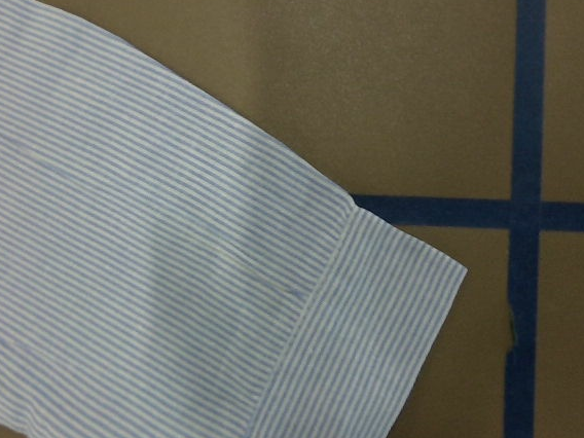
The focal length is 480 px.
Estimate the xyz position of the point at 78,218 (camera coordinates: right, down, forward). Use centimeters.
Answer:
(-7.7, 0.0, 17.4)

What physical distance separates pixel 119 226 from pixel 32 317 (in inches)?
1.76

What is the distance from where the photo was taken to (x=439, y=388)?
0.16m

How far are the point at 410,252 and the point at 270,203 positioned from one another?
2.01 inches

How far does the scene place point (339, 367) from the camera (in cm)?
15.9

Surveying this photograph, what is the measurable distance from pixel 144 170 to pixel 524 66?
13.8cm

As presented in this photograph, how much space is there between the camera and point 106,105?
0.17 meters

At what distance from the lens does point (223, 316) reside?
0.17 metres

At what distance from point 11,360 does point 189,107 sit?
0.11 metres

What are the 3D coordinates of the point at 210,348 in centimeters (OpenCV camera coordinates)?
(-2.8, 4.4, 16.5)

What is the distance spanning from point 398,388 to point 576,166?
3.79 inches

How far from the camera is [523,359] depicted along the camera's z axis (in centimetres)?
15.8

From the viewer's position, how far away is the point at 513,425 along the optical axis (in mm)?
157

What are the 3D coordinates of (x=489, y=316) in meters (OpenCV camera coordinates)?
(0.067, 0.033, 0.160)

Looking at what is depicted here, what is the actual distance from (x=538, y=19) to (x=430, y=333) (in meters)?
0.12

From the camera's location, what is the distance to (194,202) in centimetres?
17.0

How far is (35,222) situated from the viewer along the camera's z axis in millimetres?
175

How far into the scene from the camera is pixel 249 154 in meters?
0.17
